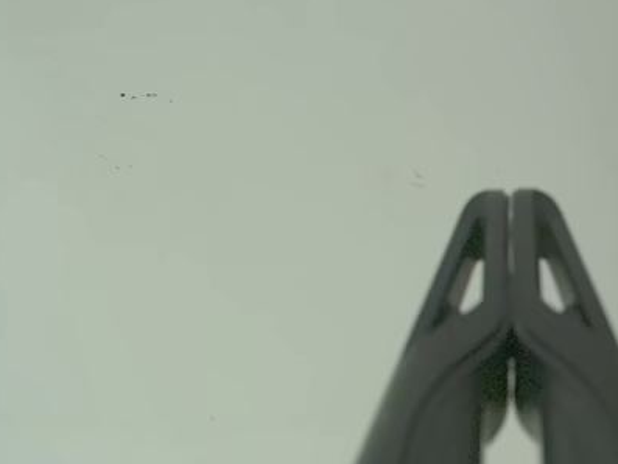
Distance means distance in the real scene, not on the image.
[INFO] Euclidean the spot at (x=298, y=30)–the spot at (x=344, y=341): 33 cm
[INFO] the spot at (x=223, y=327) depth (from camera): 83 cm
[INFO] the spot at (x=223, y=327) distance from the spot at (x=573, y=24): 47 cm
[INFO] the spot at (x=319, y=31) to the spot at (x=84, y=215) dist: 30 cm
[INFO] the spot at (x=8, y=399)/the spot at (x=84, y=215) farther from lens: the spot at (x=8, y=399)
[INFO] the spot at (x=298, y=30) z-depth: 63 cm
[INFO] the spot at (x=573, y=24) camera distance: 58 cm
